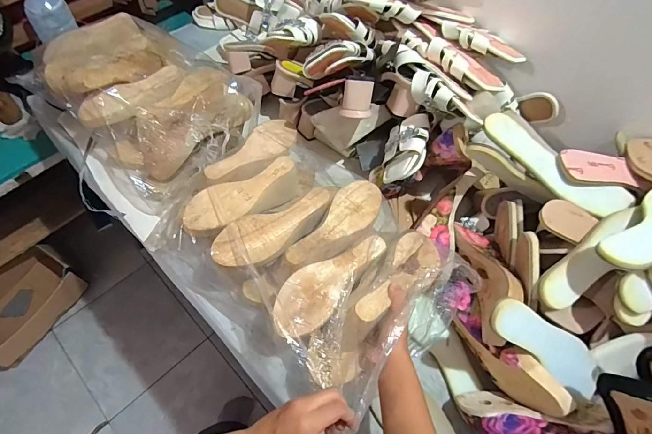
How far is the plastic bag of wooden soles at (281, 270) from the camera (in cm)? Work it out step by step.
Edge pixels: (171, 201), (393, 358)
Actual size ~ 44.0 cm
Size in the image = sqrt((393 - 171)**2 + (358 - 201)**2) = 272 px
Focal length ~ 350 px
Distance from the camera = focal length * actual size / size in the image = 350 * 44.0 / 272 = 56.6 cm
